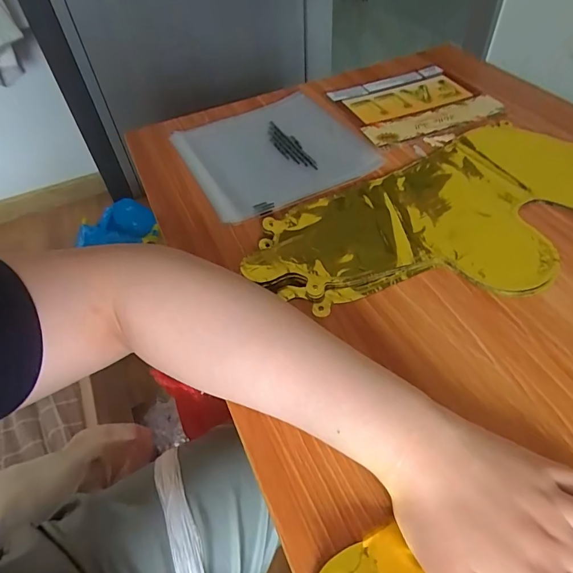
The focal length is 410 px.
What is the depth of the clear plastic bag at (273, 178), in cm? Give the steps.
Edges: (202, 191), (363, 139)
Real span ≈ 20.9 cm
Apparent span = √((363 − 202)² + (191 − 139)²) = 169 px
Depth = focal length × real span / apparent span = 410 × 20.9 / 169 = 50.7 cm
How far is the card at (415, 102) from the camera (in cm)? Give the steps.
Edges: (327, 93), (503, 110)
Real span ≈ 23.7 cm
Apparent span = √((503 − 327)² + (110 − 93)²) = 177 px
Depth = focal length × real span / apparent span = 410 × 23.7 / 177 = 54.9 cm
